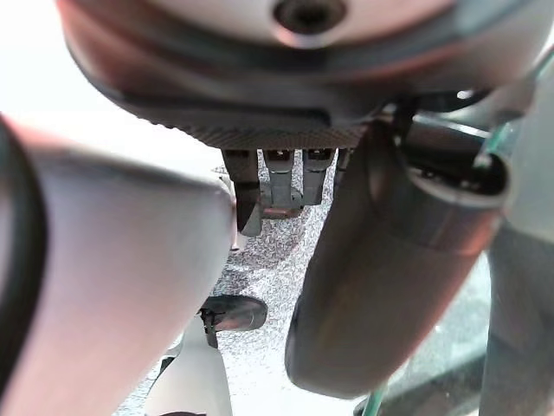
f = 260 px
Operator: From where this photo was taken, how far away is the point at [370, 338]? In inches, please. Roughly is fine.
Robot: Close to 3 in.
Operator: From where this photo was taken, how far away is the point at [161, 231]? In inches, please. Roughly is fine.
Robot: 3 in.
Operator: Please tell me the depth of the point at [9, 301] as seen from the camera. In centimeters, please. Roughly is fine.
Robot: 4 cm from the camera.
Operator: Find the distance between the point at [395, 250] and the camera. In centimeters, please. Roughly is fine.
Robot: The camera is 6 cm from the point at [395, 250].
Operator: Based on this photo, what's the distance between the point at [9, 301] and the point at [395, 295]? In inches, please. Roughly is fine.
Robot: That's roughly 3 in.
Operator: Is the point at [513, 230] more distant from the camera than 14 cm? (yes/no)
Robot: yes
